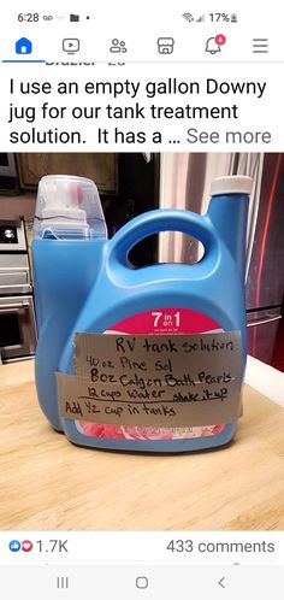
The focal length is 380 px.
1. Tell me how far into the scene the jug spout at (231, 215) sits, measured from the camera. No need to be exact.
40 cm.
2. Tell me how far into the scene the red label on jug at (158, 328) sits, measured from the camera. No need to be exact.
40 cm.
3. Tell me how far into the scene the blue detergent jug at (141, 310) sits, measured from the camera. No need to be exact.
39 cm.
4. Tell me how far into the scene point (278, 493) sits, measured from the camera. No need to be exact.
38 cm.
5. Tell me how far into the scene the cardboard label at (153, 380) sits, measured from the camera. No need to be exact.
42 cm.
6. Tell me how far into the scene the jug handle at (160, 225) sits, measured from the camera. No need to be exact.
41 cm.
